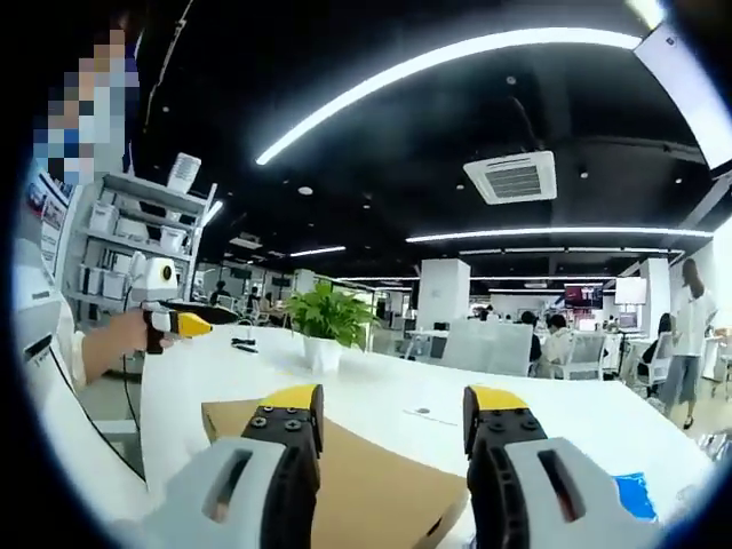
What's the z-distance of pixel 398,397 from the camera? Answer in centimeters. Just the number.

64.4

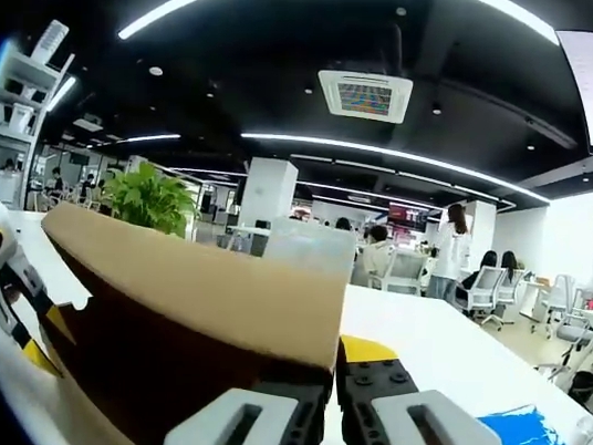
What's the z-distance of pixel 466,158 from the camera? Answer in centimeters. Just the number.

317.4

